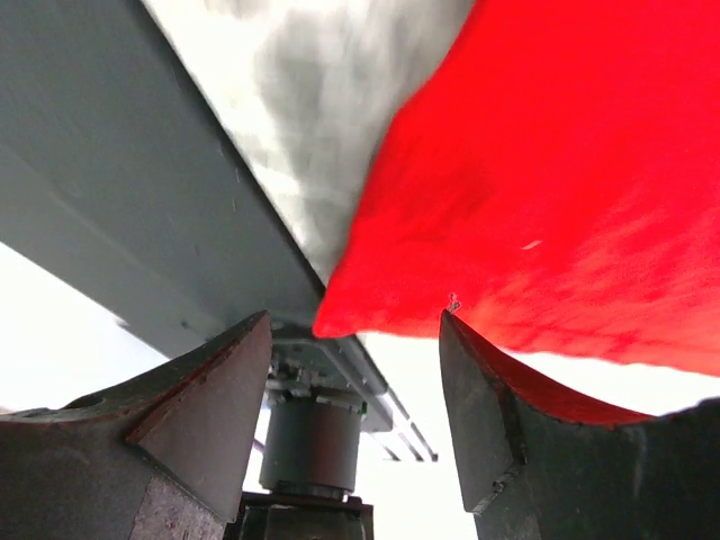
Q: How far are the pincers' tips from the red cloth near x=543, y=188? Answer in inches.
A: 2.9 inches
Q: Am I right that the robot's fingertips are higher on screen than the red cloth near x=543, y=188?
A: no
